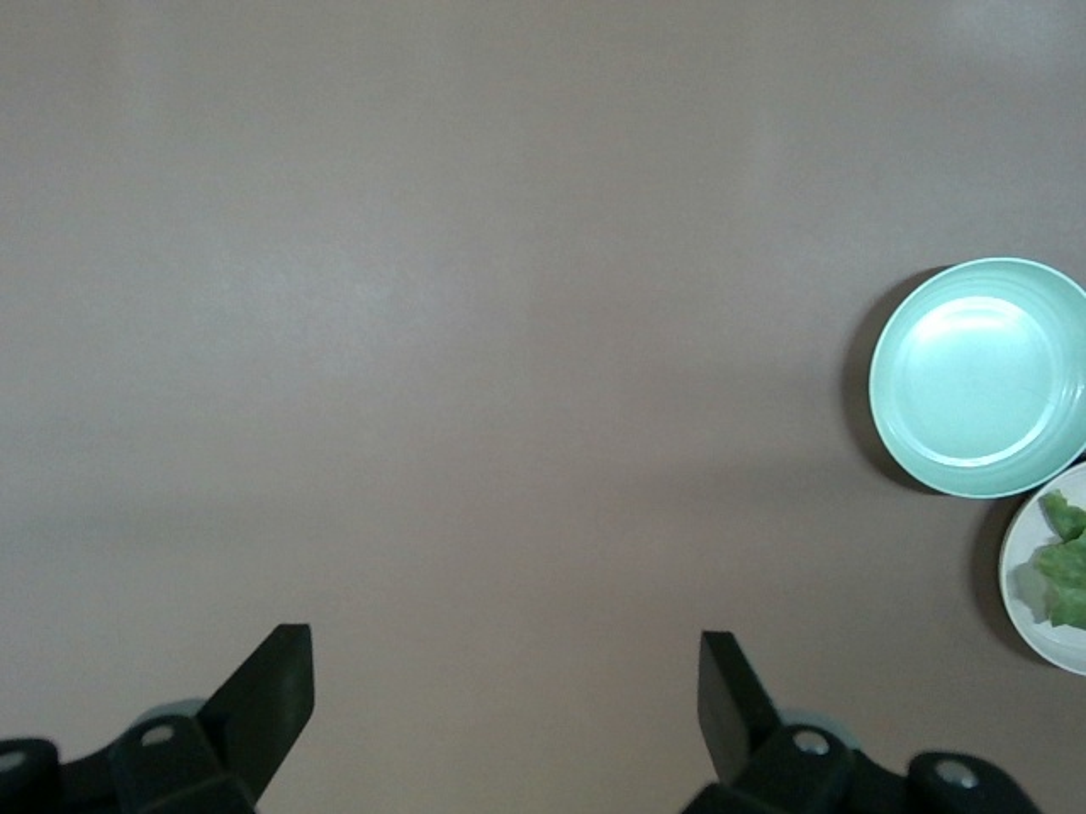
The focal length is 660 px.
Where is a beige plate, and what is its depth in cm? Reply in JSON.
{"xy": [1027, 594], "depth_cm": 57.4}
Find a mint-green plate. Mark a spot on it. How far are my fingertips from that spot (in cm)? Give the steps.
Where the fingertips would meet: at (507, 662), depth ≈ 16.4 cm
Mint-green plate: at (981, 379), depth ≈ 55.5 cm
Forward = object depth - fingertip depth = 55.5 - 16.4 = 39.1 cm
Right of the fingertips ≈ 37.9 cm
Down from the fingertips ≈ -9.2 cm
Straight-line distance = √(forward² + right² + down²) = √(39.1² + 37.9² + (-9.2)²) = 55.2 cm
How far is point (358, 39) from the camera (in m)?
0.536
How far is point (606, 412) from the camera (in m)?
0.570
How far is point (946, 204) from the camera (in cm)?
54.4
